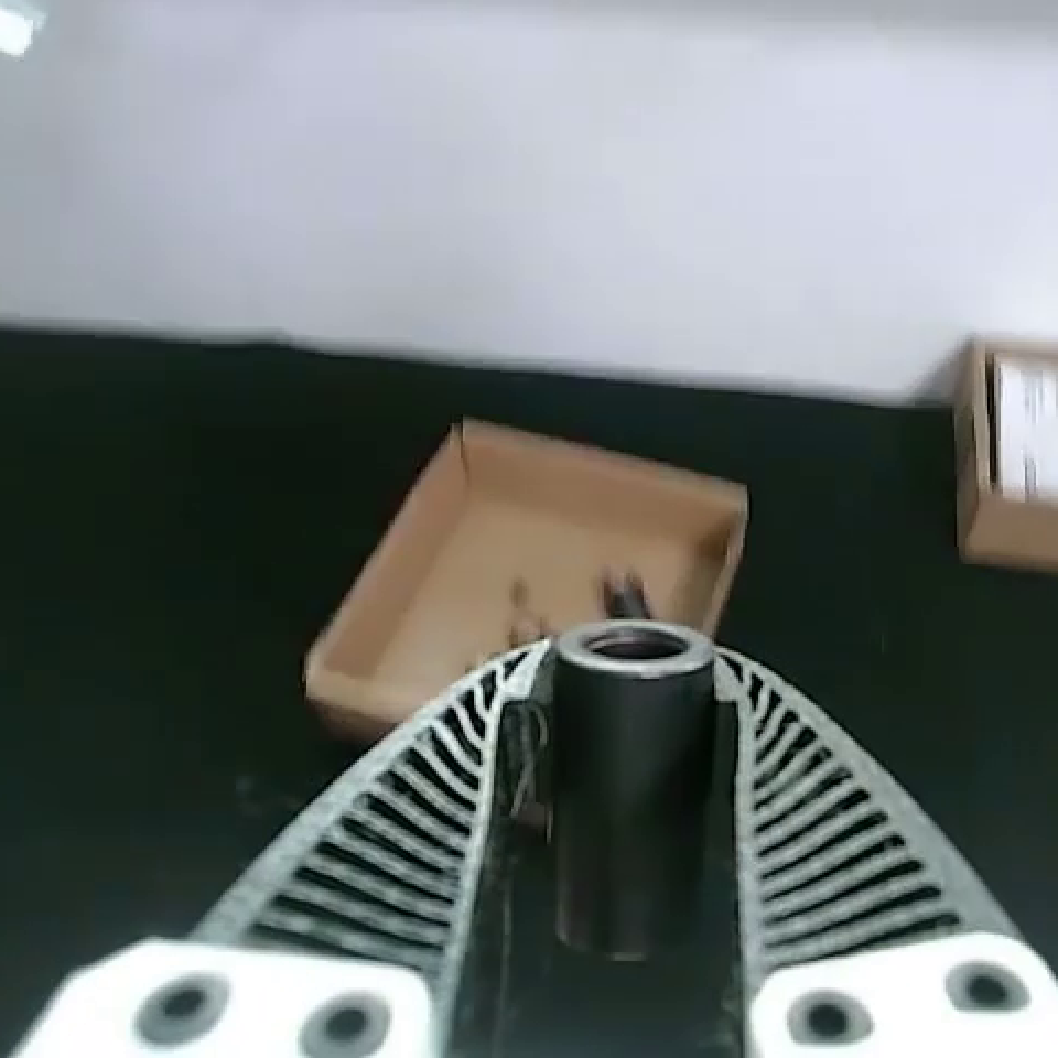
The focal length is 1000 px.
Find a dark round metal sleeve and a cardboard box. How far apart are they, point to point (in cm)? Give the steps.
Dark round metal sleeve: at (631, 695), depth ~ 11.7 cm
Cardboard box: at (1039, 534), depth ~ 49.6 cm
Difference in the image plane ~ 19.5 cm
Depth difference = 49.6 - 11.7 = 37.9 cm
Distance = sqrt(difference in the image plane**2 + depth difference**2) = sqrt(19.5**2 + 37.9**2) = 42.6 cm
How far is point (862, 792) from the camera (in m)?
0.10
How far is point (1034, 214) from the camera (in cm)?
50.1
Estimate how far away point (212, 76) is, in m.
0.51
